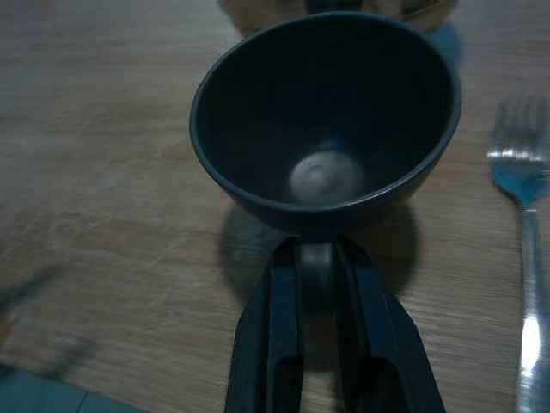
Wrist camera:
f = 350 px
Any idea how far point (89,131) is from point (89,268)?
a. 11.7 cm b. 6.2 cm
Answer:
a
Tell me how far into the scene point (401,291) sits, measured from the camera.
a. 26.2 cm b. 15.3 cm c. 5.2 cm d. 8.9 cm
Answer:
b
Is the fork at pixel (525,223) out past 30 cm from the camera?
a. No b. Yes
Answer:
a
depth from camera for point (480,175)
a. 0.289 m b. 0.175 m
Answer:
b
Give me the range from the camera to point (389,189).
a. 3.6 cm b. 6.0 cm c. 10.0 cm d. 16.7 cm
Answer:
c
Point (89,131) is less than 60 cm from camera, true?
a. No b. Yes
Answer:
b
